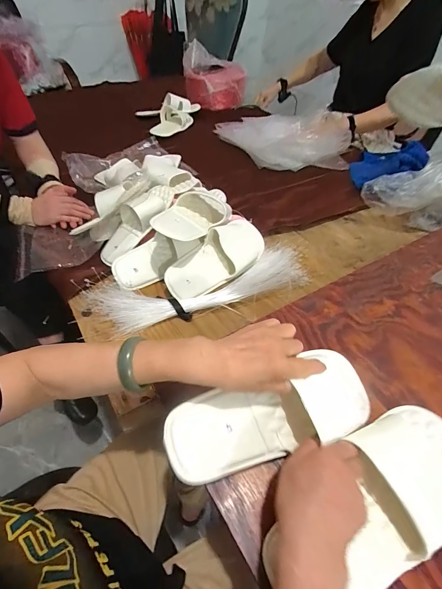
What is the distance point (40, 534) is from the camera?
20.2 centimetres

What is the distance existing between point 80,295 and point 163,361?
35.7 centimetres

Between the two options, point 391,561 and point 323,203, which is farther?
point 323,203

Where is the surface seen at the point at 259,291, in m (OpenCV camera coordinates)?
(0.073, -0.001, 0.574)

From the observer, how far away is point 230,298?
0.552 meters

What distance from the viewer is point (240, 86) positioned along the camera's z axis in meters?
1.436

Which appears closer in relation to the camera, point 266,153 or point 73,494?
point 73,494

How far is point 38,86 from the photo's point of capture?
5.600 ft

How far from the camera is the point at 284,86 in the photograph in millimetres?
1642

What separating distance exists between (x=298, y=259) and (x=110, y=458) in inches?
22.15

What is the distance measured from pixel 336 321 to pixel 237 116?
1277 millimetres

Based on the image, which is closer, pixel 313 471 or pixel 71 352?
pixel 313 471

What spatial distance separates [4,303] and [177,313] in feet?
2.020

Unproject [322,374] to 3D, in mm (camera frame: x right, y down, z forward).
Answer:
(122, 101, 345)

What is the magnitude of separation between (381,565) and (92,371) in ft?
1.149

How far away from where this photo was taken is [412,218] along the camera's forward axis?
2.703 ft

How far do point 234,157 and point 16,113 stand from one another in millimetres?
671

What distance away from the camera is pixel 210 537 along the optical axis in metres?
0.414

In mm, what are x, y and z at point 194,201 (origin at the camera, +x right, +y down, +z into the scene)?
(-67, -209, 664)

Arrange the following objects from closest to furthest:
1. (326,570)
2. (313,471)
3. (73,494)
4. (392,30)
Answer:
(326,570), (313,471), (73,494), (392,30)

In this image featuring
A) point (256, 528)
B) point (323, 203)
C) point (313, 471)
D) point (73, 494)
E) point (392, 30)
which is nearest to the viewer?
point (313, 471)

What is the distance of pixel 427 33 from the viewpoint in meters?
1.308

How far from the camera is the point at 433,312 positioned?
52.8 cm
